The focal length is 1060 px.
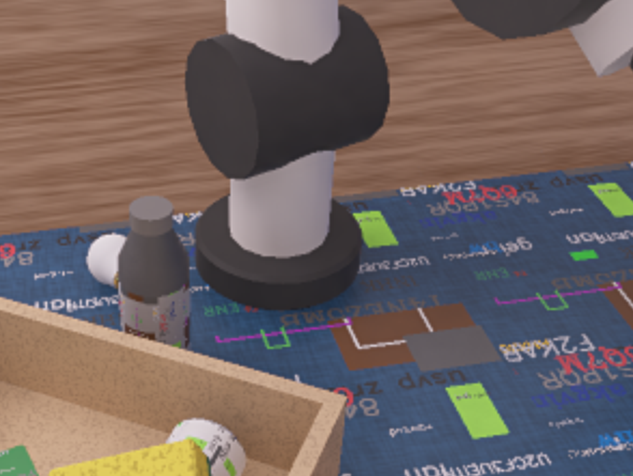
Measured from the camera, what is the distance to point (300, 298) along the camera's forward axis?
2.794 ft

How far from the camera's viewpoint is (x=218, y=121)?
31.46 inches

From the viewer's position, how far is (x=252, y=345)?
32.41 inches

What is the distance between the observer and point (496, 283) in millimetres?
908

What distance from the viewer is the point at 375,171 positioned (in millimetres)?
1310

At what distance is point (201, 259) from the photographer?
872 millimetres

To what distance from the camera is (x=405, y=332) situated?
0.85m
